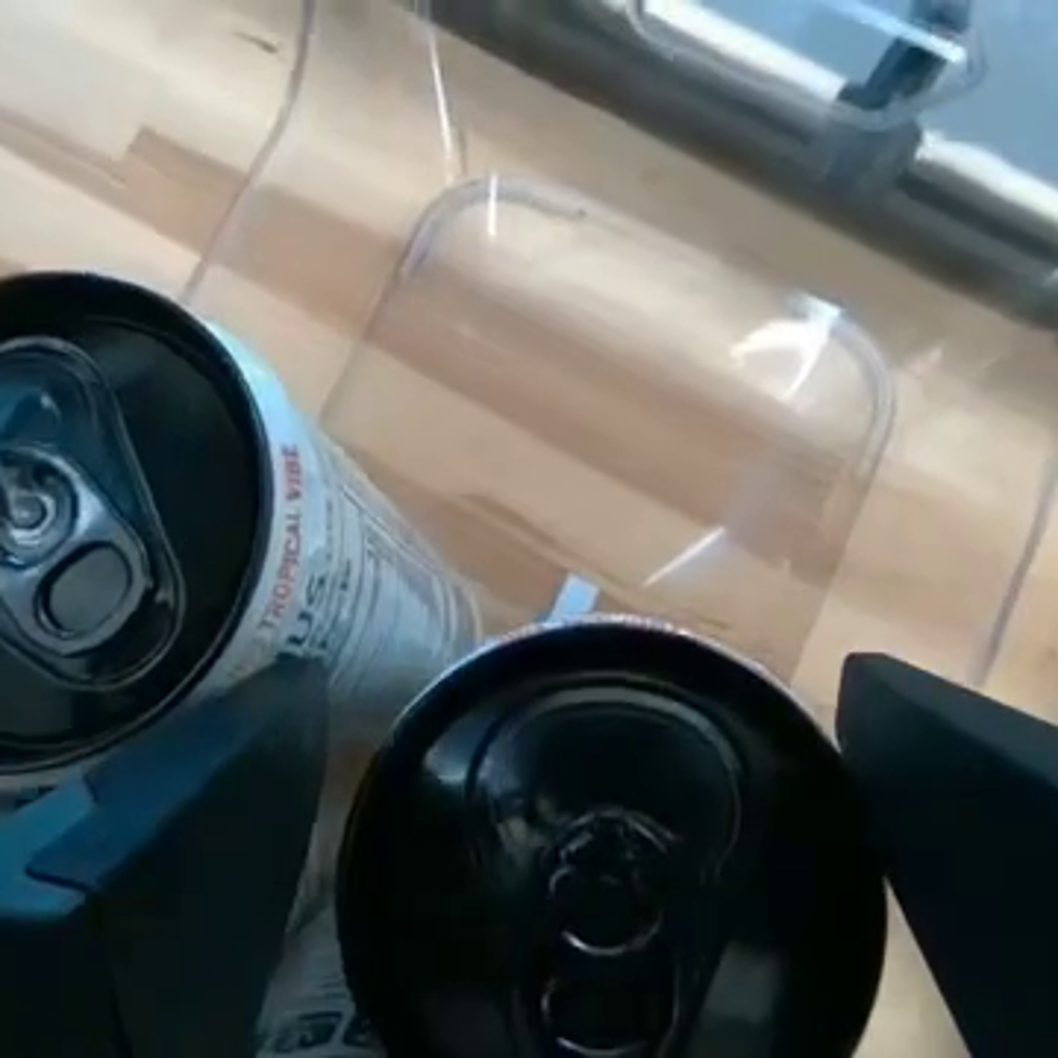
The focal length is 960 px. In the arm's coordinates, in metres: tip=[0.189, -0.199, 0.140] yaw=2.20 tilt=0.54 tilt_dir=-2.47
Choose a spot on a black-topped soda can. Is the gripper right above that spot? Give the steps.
Black-topped soda can: at (612, 883)
Spot straight below the gripper: (598, 694)
Offset right in the image ≈ 0.000 m
Offset up in the image ≈ -0.019 m
Image right, in the arm's axes = (cos(yaw), sin(yaw)) = (cos(2.20), sin(2.20)) = (-0.589, 0.808)
Image up, in the arm's axes = (-sin(yaw), cos(yaw)) = (-0.808, -0.589)
Move = offset right × image right + offset up × image up = 0.000 × (-0.589, 0.808) + (-0.019) × (-0.808, -0.589) = (0.015, 0.011) m
Goal = tip + move = (0.189, -0.199) + (0.015, 0.011) = (0.204, -0.188) m
Distance to move = √(0.015² + 0.011²) = 0.019 m
Lined up (within 0.02 m)? 0.019 < 0.02, so yes
